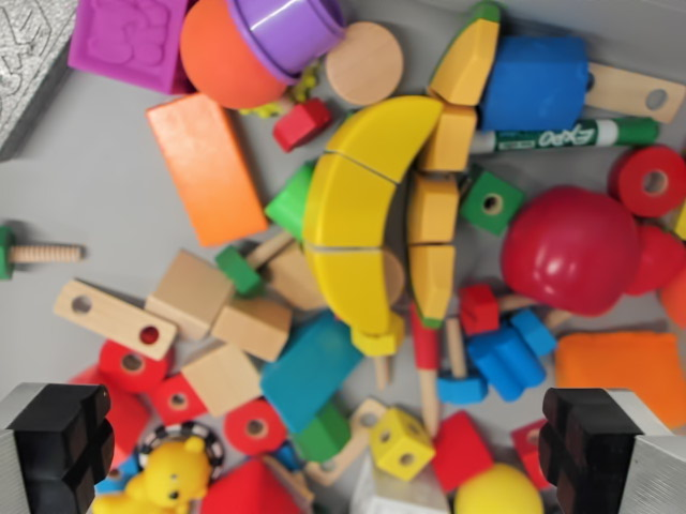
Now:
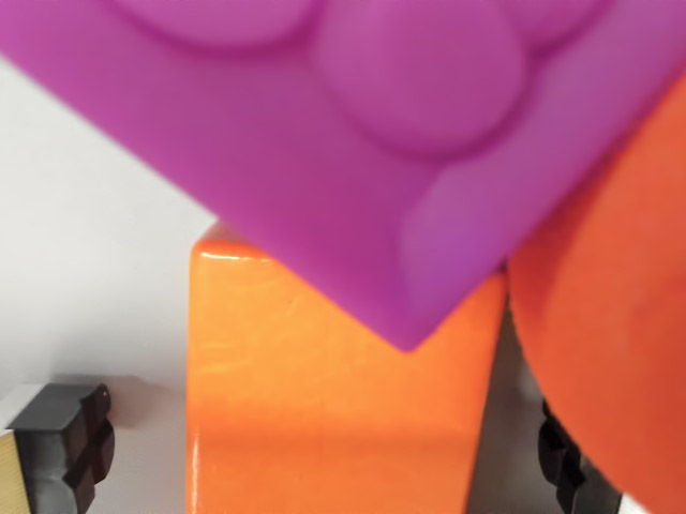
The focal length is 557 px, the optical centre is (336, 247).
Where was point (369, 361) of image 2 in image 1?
[194, 122]
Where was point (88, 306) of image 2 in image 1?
[132, 151]
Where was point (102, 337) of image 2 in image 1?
[140, 159]
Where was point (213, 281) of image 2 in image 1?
[151, 117]
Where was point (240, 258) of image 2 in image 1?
[155, 109]
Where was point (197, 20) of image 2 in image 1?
[118, 61]
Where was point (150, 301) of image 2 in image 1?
[147, 143]
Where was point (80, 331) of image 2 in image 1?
[133, 159]
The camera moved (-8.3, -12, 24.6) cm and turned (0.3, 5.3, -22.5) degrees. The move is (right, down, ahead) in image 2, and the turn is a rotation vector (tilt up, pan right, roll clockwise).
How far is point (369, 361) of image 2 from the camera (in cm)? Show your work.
Match in image 1: (194, 122)
Lens distortion: small
Without the rotation = (194, 122) rotated by (-0.3, -5.3, 22.5) degrees = (199, 66)
Parallax in y = 66 − 361 = -295 px
Pixels from centre = 66 − 247 = -181 px
Depth = (focal length × move down − pixels from centre × move ahead) / parallax = (557 × (-12) − (-181) × 24.6) / (-295) = (-6684 − (-4452.6)) / (-295) = -2231.4 / (-295) = 7.6 cm
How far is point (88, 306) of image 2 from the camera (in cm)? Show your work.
Match in image 1: (132, 151)
Lens distortion: small
Without the rotation = (132, 151) rotated by (-0.3, -5.3, 22.5) degrees = (127, 67)
Parallax in y = 67 − 306 = -239 px
Pixels from centre = 67 − 247 = -180 px
Depth = (focal length × move down − pixels from centre × move ahead) / parallax = (557 × (-12) − (-180) × 24.6) / (-239) = (-6684 − (-4428)) / (-239) = -2256 / (-239) = 9.4 cm
